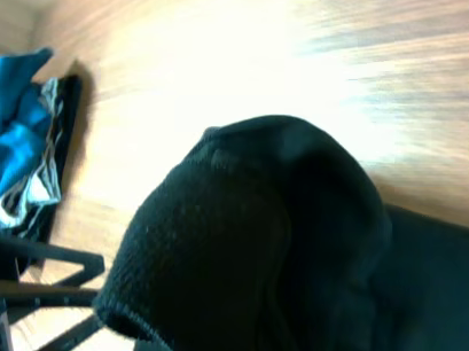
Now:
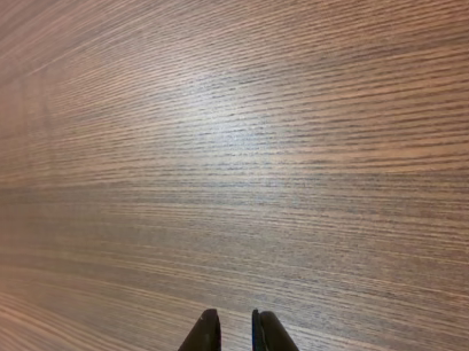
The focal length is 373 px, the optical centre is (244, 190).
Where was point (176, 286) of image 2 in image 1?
hidden
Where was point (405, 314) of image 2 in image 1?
out of view
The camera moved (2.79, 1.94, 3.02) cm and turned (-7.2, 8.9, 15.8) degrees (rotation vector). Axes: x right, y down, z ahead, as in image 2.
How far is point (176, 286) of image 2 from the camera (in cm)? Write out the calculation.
Same point in image 1: hidden, so can't triangulate
Depth ≈ 25.2 cm
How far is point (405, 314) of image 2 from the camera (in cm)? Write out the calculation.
Same point in image 1: out of view, so can't triangulate
Depth ≈ 16.9 cm
